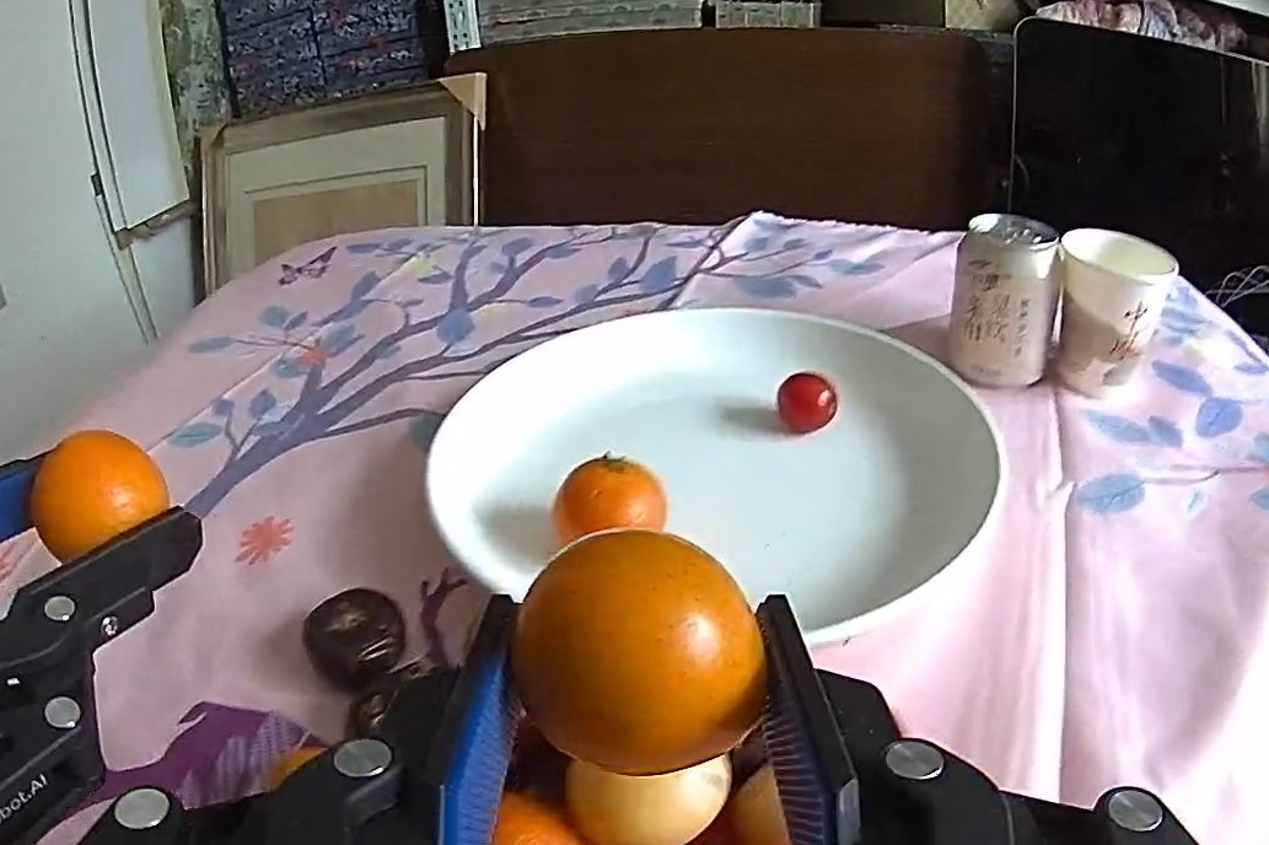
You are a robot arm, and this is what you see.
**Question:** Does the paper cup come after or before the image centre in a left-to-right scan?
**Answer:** After.

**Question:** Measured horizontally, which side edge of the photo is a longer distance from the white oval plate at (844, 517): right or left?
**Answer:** Left.

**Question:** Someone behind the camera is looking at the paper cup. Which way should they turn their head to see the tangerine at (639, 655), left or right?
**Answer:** Left.

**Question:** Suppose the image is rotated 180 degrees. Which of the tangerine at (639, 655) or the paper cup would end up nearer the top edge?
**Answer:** The tangerine.

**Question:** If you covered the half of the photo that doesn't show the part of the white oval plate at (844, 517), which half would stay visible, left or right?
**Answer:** Right.

